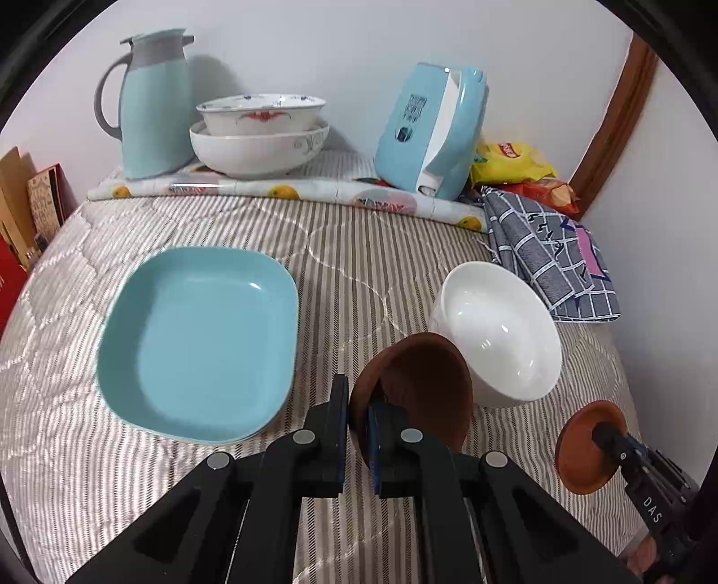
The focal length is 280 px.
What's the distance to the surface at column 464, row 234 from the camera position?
Roughly 349 mm
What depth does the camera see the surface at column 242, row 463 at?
Roughly 68 mm
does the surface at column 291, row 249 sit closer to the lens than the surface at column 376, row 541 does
Nope
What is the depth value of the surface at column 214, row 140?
Roughly 235 mm
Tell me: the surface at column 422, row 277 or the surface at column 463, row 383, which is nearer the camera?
The surface at column 463, row 383
